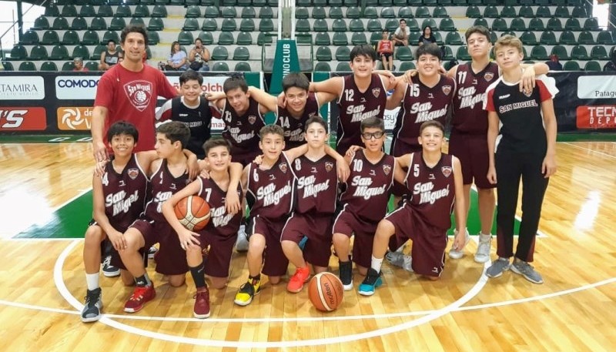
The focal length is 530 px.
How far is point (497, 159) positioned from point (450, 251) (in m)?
0.94

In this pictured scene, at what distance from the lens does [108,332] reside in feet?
9.68

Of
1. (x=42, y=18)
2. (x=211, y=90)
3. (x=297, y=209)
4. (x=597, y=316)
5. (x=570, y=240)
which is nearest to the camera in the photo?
(x=597, y=316)

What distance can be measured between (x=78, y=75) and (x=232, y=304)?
25.8ft

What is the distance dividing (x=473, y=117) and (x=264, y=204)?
1.67 meters

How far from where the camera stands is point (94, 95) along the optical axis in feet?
31.7

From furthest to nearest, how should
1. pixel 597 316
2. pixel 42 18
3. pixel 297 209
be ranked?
pixel 42 18
pixel 297 209
pixel 597 316

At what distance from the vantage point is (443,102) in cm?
394

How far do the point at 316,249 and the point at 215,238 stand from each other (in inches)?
27.2

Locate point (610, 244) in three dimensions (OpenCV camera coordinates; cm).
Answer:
(251, 57, 440)

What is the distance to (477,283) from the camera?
3.64m

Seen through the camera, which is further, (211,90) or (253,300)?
(211,90)

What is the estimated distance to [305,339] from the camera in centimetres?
286

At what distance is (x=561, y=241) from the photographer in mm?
4508

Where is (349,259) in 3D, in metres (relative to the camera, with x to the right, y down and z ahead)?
(0.28, 0.56, 3.58)

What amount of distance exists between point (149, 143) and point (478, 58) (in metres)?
2.49

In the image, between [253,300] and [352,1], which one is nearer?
[253,300]

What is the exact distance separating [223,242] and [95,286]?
32.4 inches

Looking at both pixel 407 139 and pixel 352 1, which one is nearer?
pixel 407 139

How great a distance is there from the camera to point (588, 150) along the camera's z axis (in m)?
8.93

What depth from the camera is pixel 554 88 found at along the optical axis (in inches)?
136

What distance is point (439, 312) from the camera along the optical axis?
10.5 feet

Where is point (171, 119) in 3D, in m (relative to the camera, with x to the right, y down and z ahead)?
(-1.10, -0.45, 4.27)
